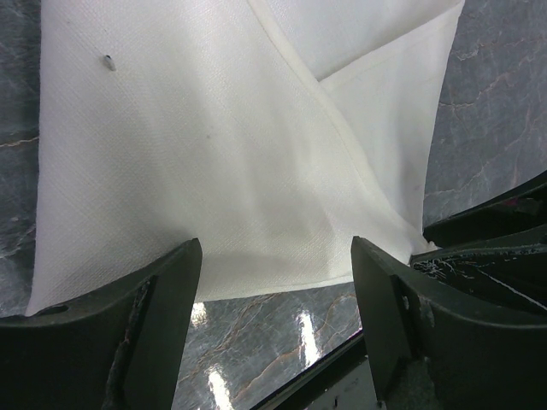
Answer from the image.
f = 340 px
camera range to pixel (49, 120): 118 millimetres.
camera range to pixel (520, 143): 367 millimetres.
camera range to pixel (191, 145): 149 millimetres.
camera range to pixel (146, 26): 136 millimetres.
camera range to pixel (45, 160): 118 millimetres.
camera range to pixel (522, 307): 173 millimetres.
